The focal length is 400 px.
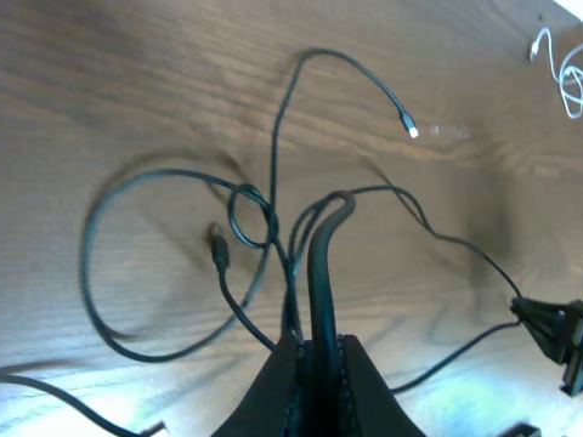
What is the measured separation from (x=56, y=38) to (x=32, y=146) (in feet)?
0.25

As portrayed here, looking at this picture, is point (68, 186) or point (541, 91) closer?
point (68, 186)

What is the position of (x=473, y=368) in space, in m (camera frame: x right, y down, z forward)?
(0.238, 0.197, 0.497)

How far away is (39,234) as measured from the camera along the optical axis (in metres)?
0.26

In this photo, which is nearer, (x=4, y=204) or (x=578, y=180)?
(x=4, y=204)

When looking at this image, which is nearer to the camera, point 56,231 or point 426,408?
point 56,231

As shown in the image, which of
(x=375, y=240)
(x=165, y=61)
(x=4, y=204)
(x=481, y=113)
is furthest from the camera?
(x=481, y=113)

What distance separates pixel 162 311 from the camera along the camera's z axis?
0.30 metres

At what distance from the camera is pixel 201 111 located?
1.077 feet

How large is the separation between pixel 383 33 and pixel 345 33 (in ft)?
0.20

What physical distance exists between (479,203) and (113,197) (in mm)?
459

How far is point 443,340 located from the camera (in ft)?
1.54

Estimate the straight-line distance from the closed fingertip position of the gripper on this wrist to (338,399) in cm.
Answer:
1.6

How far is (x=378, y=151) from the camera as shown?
43.4 cm

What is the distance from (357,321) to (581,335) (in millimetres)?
215

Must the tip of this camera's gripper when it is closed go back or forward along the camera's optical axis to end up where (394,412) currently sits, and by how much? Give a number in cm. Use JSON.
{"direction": "back", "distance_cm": 3.4}

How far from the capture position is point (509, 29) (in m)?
0.62

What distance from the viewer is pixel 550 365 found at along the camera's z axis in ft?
2.00

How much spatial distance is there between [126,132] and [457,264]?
1.337 feet

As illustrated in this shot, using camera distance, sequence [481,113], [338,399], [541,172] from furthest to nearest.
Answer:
[541,172]
[481,113]
[338,399]

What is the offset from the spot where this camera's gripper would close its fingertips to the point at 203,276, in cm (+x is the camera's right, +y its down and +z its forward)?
(-7.5, 1.2, 22.3)

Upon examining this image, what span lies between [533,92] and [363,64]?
0.41 meters

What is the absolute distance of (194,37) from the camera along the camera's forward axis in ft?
1.08

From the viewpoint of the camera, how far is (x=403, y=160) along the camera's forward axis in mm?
455

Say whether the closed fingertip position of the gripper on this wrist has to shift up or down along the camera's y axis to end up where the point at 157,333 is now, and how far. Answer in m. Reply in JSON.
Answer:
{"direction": "down", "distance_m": 0.050}

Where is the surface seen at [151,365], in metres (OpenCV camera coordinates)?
(-0.101, 0.107, 0.293)

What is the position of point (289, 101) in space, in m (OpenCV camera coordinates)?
(-0.001, -0.111, 0.376)
